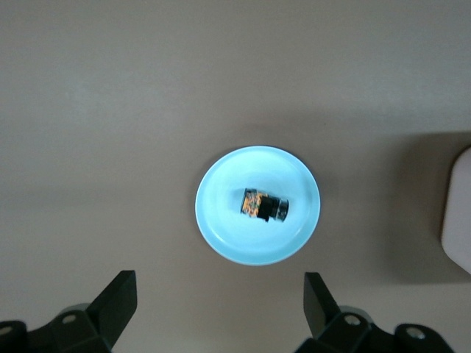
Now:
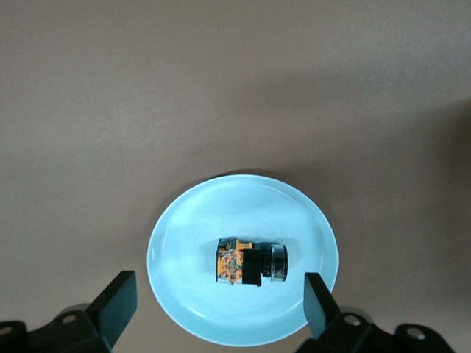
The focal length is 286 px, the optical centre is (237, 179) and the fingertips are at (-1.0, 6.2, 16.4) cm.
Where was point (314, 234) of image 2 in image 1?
[306, 197]
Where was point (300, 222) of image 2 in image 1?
[299, 188]
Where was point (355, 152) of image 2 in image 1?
[343, 149]
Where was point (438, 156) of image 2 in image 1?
[394, 164]
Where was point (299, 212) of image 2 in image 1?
[300, 181]
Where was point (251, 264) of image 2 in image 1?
[265, 206]
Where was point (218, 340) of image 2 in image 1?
[233, 258]
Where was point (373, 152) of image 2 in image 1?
[354, 152]
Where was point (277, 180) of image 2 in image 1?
[292, 155]
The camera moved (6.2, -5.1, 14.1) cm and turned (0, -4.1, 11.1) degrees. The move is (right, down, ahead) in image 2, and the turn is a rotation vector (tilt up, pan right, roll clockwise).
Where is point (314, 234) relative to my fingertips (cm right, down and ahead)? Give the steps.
In image 1: (306, 197)
Lens distortion: small
Corrected for the turn = (306, 197) rotated by (0, 4.1, -11.1) degrees = (330, 181)
Parallax in y = 181 − 234 = -53 px
Pixels from centre = 181 − 179 = 2 px
Depth = (focal length × move down − pixels from centre × move ahead) / parallax = (286 × (-5.1) − 2 × 14.1) / (-53) = (-1458.6 − 28.2) / (-53) = -1486.8 / (-53) = 28.1 cm
Right of the camera = (x − centre x) × depth / focal length = (314 − 237) × 28.1 / 286 = 7.6 cm
Down from the camera = (y − centre y) × depth / focal length = (234 − 179) × 28.1 / 286 = 5.4 cm
Offset = (right, down, depth) − fingertips = (7.6, 5.4, 28.1) − (-1.0, 6.2, 16.4) = (8.6, -0.8, 11.7) cm
Between the fingers? no
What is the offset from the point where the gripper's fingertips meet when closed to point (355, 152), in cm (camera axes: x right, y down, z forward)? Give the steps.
In image 1: (343, 149)
Lens distortion: small
Corrected for the turn = (343, 149) rotated by (0, 4.1, -11.1) degrees = (359, 126)
Parallax in y = 126 − 152 = -26 px
Pixels from centre = 126 − 179 = -53 px
Depth = (focal length × move down − pixels from centre × move ahead) / parallax = (286 × (-5.1) − (-53) × 14.1) / (-26) = (-1458.6 − (-747.3)) / (-26) = -711.3 / (-26) = 27.4 cm
Right of the camera = (x − centre x) × depth / focal length = (355 − 237) × 27.4 / 286 = 11.3 cm
Down from the camera = (y − centre y) × depth / focal length = (152 − 179) × 27.4 / 286 = -2.6 cm
Offset = (right, down, depth) − fingertips = (11.3, -2.6, 27.4) − (-1.0, 6.2, 16.4) = (12.3, -8.8, 11.0) cm
Between the fingers? no
